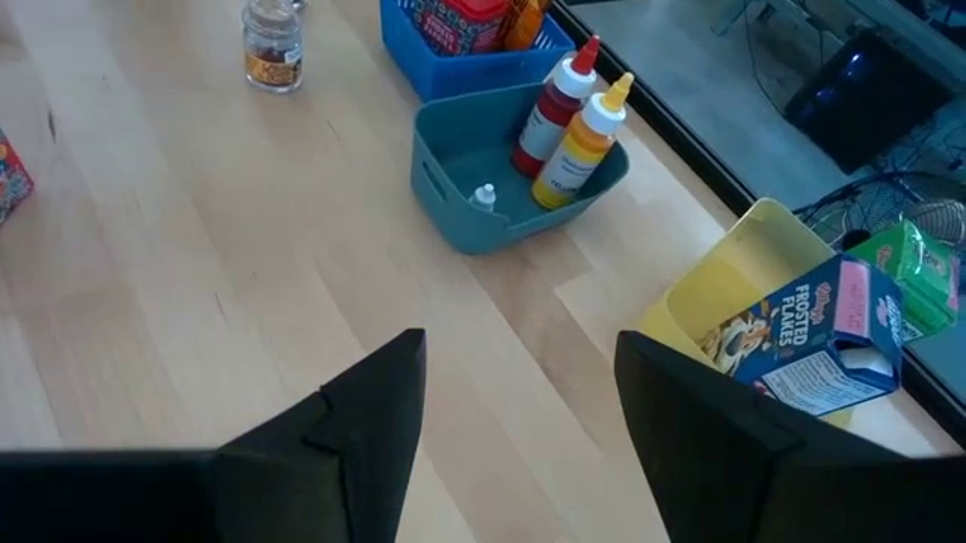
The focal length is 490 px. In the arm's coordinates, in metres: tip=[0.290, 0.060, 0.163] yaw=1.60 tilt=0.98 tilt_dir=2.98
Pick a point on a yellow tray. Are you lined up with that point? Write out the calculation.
Yellow tray: pixel (770, 249)
Going straight down, the gripper lands at: (406, 493)
Gap right in the image ≈ 0.280 m
Gap up in the image ≈ 0.193 m
Image right, in the arm's axes = (cos(yaw), sin(yaw)) = (cos(1.60), sin(1.60)) = (-0.029, 1.000)
Image up, in the arm's axes = (-sin(yaw), cos(yaw)) = (-1.000, -0.029)
Move = gap right × image right + gap up × image up = 0.280 × (-0.029, 1.000) + 0.193 × (-1.000, -0.029) = (-0.201, 0.274) m
Target = tip + move = (0.290, 0.060) + (-0.201, 0.274) = (0.089, 0.334) m
Distance to move = √((-0.201)² + 0.274²) = 0.340 m
Lined up (within 0.02 m)? 0.340 ≥ 0.02, so no
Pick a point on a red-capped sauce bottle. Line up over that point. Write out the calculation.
Red-capped sauce bottle: pixel (568, 89)
Going straight down, the gripper lands at: (406, 493)
Gap right in the image ≈ 0.080 m
Gap up in the image ≈ 0.254 m
Image right, in the arm's axes = (cos(yaw), sin(yaw)) = (cos(1.60), sin(1.60)) = (-0.029, 1.000)
Image up, in the arm's axes = (-sin(yaw), cos(yaw)) = (-1.000, -0.029)
Move = gap right × image right + gap up × image up = 0.080 × (-0.029, 1.000) + 0.254 × (-1.000, -0.029) = (-0.256, 0.073) m
Target = tip + move = (0.290, 0.060) + (-0.256, 0.073) = (0.034, 0.133) m
Distance to move = √((-0.256)² + 0.073²) = 0.266 m
Already lined up (within 0.02 m)? 0.266 ≥ 0.02, so no
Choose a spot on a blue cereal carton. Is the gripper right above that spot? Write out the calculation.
Blue cereal carton: pixel (809, 346)
Going straight down, the gripper lands at: (406, 493)
Gap right in the image ≈ 0.186 m
Gap up in the image ≈ 0.061 m
Image right, in the arm's axes = (cos(yaw), sin(yaw)) = (cos(1.60), sin(1.60)) = (-0.029, 1.000)
Image up, in the arm's axes = (-sin(yaw), cos(yaw)) = (-1.000, -0.029)
Move = gap right × image right + gap up × image up = 0.186 × (-0.029, 1.000) + 0.061 × (-1.000, -0.029) = (-0.066, 0.184) m
Target = tip + move = (0.290, 0.060) + (-0.066, 0.184) = (0.224, 0.244) m
Distance to move = √((-0.066)² + 0.184²) = 0.195 m
Lined up (within 0.02 m)? 0.195 ≥ 0.02, so no
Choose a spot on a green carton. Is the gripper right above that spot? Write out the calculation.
Green carton: pixel (916, 261)
Going straight down, the gripper lands at: (406, 493)
Gap right in the image ≈ 0.283 m
Gap up in the image ≈ 0.123 m
Image right, in the arm's axes = (cos(yaw), sin(yaw)) = (cos(1.60), sin(1.60)) = (-0.029, 1.000)
Image up, in the arm's axes = (-sin(yaw), cos(yaw)) = (-1.000, -0.029)
Move = gap right × image right + gap up × image up = 0.283 × (-0.029, 1.000) + 0.123 × (-1.000, -0.029) = (-0.131, 0.279) m
Target = tip + move = (0.290, 0.060) + (-0.131, 0.279) = (0.159, 0.339) m
Distance to move = √((-0.131)² + 0.279²) = 0.308 m
Lined up (within 0.02 m)? 0.308 ≥ 0.02, so no
